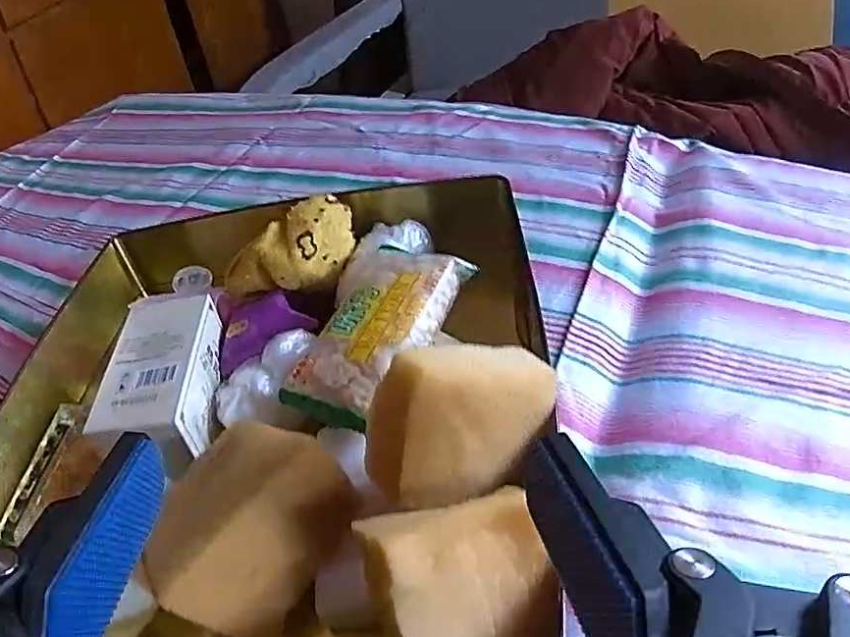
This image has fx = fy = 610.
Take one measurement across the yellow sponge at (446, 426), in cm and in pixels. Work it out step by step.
Real span ~ 6.3 cm
Endpoints: (367, 426), (542, 426)
Span in pixels = 542 - 367 = 175 px
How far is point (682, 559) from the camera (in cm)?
7.1
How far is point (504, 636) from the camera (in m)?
0.151
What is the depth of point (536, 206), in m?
0.403
